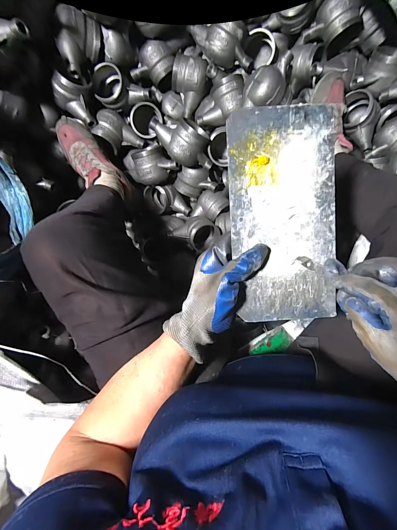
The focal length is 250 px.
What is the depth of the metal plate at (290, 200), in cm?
28.7
